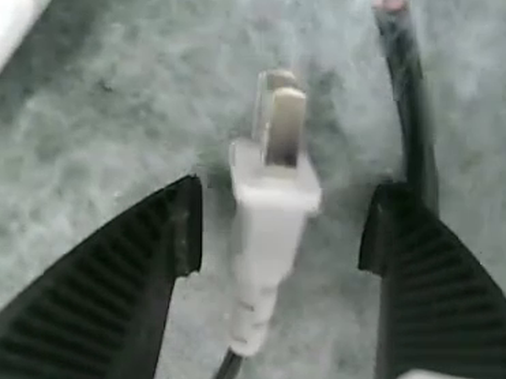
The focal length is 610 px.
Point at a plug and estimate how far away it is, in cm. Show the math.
Location: (273, 171)
Endpoints: (235, 214), (315, 214)
Size in the image = 315 - 235 = 80 px
Real size ≈ 1.6 cm
Depth = focal length · real size / size in the image = 610 · 1.6 / 80 = 12.2 cm
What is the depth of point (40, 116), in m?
0.12
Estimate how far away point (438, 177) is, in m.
0.13
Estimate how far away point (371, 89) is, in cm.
12.0
